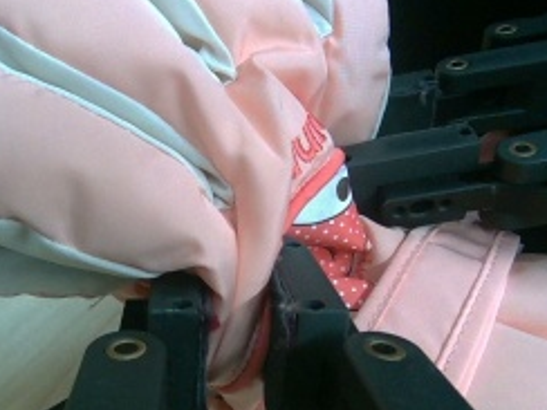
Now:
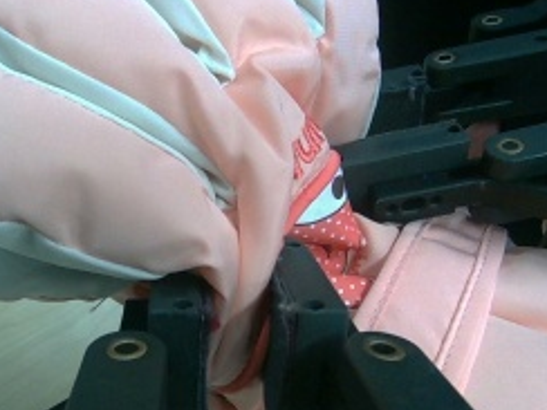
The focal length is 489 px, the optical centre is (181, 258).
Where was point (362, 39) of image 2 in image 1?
moved
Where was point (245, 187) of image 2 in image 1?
moved
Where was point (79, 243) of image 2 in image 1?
moved
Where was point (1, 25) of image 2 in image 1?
moved
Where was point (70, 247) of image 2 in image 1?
moved
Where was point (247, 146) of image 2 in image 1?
moved
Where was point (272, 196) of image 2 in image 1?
moved
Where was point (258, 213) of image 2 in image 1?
moved
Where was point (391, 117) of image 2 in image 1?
moved
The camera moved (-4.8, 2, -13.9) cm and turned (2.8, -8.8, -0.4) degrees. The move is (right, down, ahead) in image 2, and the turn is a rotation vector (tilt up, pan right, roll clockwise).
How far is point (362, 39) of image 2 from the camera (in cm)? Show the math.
In image 1: it moved, so can't triangulate
Depth ≈ 10.0 cm
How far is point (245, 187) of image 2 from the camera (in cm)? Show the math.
In image 1: it moved, so can't triangulate
Depth ≈ 8.4 cm
